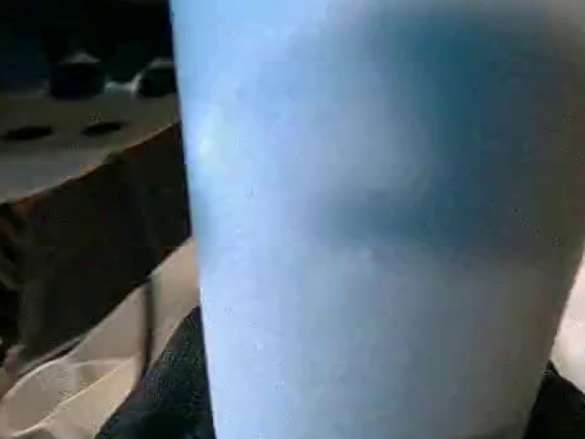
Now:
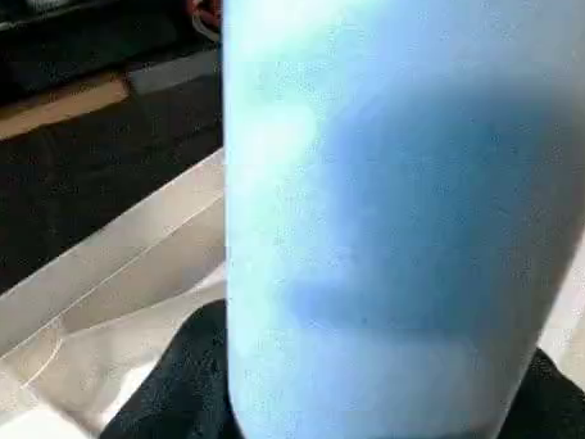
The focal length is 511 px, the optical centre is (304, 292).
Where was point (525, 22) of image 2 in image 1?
out of view
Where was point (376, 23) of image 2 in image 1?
out of view
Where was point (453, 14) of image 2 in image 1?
out of view
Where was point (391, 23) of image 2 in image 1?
out of view
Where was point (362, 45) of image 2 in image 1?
out of view
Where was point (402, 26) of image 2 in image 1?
out of view
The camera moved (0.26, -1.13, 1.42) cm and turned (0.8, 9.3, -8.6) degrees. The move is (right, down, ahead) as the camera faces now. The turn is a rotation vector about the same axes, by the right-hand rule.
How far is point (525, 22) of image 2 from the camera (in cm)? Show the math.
Match in image 1: out of view, so can't triangulate
Depth by eye ≈ 4.2 cm
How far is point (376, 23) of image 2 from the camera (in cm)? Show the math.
Match in image 1: out of view, so can't triangulate
Depth by eye ≈ 4.3 cm
